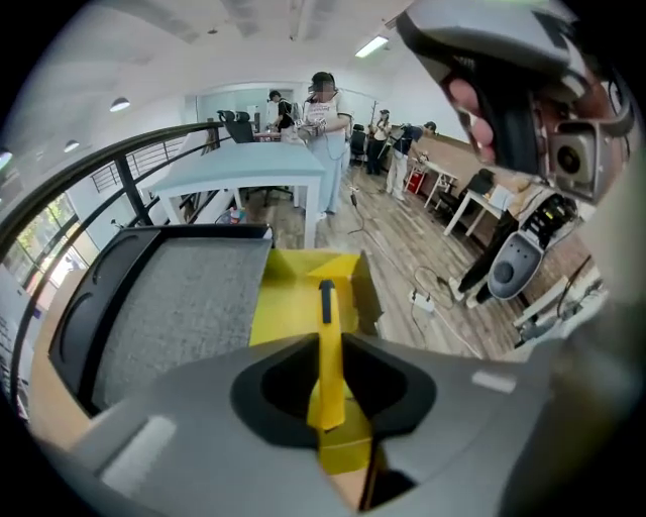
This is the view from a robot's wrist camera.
The distance from the camera to point (x=387, y=239) is 5.4 ft.
Point (x=462, y=267) and point (x=380, y=169) sit about 11.3 ft from each other.
Ranking point (x=278, y=190) and point (x=274, y=157) by depth, the farther comes out as point (x=278, y=190).
The estimated distance from point (x=274, y=157) to point (x=416, y=191) is 11.7 ft.
